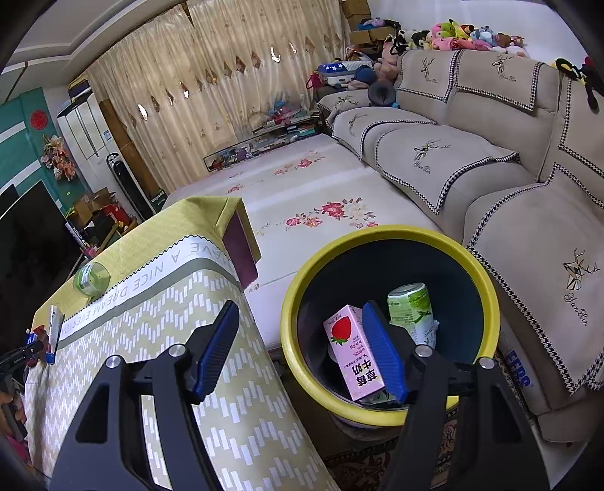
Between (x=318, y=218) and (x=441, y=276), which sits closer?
(x=441, y=276)

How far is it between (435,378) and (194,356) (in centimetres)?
8.4

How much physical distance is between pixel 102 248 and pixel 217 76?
209.0cm

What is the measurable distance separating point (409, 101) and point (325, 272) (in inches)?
69.37

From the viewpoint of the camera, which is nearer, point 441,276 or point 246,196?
point 441,276

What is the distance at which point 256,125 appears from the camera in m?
2.388

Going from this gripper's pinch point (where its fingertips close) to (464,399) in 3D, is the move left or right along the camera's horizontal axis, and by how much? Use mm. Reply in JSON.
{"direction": "right", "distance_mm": 58}

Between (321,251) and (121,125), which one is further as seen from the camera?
(121,125)

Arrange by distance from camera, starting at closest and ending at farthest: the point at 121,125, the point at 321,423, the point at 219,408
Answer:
the point at 219,408 < the point at 321,423 < the point at 121,125

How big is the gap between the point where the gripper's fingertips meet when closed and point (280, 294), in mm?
740

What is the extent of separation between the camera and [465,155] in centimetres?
69.2

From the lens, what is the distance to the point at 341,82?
5.432ft

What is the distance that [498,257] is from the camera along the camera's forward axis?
481 millimetres

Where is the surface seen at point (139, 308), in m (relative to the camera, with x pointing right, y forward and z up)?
(-0.203, 0.235, -0.077)

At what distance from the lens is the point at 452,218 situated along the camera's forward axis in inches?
27.43

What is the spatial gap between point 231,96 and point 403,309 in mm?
2726

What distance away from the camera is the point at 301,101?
2.286 metres

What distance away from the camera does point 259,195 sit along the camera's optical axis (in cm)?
151.2

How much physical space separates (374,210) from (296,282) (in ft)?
2.969

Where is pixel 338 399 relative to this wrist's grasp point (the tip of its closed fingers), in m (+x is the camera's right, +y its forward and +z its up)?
(0.031, 0.032, -0.089)

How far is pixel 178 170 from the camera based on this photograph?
7.940 ft

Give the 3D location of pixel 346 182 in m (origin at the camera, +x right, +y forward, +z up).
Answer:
(0.275, 1.327, 0.386)

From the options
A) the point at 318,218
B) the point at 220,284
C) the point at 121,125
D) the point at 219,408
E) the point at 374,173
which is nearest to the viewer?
the point at 219,408

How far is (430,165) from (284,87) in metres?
2.130

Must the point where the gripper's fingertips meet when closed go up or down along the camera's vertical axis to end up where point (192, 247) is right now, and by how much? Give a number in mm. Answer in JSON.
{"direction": "up", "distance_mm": 37}

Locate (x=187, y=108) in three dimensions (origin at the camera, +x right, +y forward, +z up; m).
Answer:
(-1.270, 2.058, 1.564)

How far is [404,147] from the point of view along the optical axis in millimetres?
923
